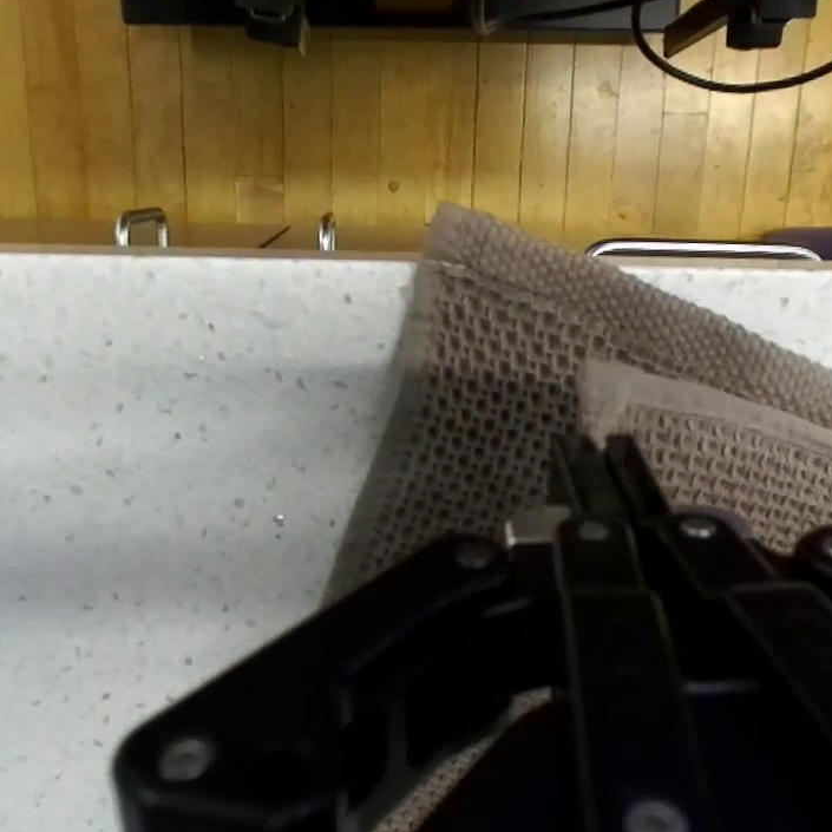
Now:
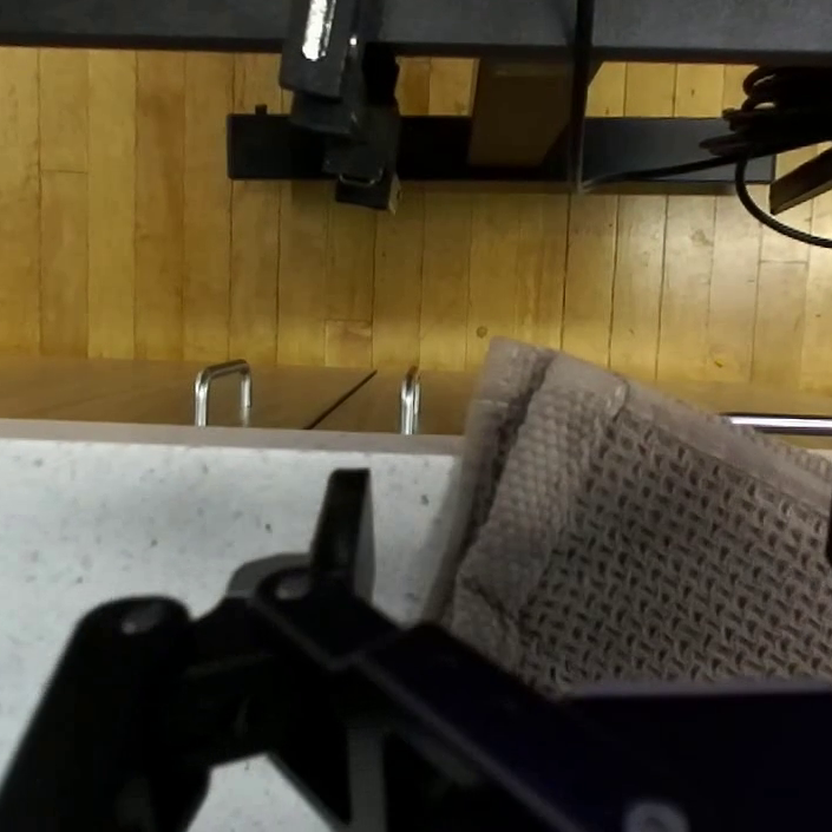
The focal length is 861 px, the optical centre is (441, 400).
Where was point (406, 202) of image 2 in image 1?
[314, 49]
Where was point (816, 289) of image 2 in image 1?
[715, 140]
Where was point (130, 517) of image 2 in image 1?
[85, 321]
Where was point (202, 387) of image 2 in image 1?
[122, 231]
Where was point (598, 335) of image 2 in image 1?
[508, 188]
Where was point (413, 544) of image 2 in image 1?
[339, 338]
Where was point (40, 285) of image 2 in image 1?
out of view
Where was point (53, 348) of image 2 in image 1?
out of view
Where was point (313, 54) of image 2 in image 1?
out of view
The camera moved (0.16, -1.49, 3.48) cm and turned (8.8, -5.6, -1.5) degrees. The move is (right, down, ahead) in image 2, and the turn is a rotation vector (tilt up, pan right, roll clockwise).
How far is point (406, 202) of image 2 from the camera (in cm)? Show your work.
In image 1: (314, 49)
Lens distortion: small
Corrected for the turn = (314, 49) rotated by (-8.8, 5.6, 1.5) degrees = (410, 196)
Disparity in y = 196 − 202 = -6 px, too small to triangulate
Depth ≈ 104.8 cm
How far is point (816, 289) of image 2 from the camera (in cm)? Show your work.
In image 1: (715, 140)
Lens distortion: small
Corrected for the turn = (715, 140) rotated by (-8.8, 5.6, 1.5) degrees = (805, 281)
Disparity in x = 805 − 816 = -11 px
Pixels from centre = 805 − 441 = 364 px
Depth = (focal length × move right − pixels from centre × move ahead) / disparity = (861 × 0.16 − 364 × 3.48) / (-11) = (137.76 − 1266.72) / (-11) = -1128.96 / (-11) = 102.6 cm
